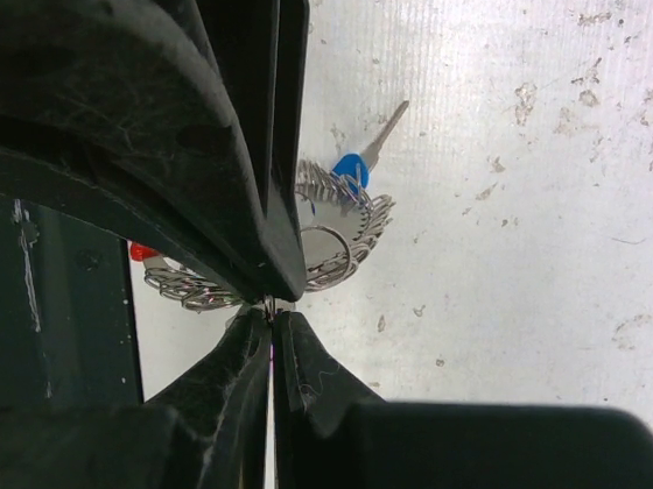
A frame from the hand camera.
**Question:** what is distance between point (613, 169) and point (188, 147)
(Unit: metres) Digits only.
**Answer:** 0.28

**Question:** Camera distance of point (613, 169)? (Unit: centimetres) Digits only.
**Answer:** 29

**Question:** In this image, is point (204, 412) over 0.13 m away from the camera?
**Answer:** no

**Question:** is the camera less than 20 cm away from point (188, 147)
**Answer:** yes

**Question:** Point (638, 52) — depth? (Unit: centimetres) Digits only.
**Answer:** 27

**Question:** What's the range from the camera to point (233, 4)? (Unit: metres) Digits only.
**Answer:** 0.10

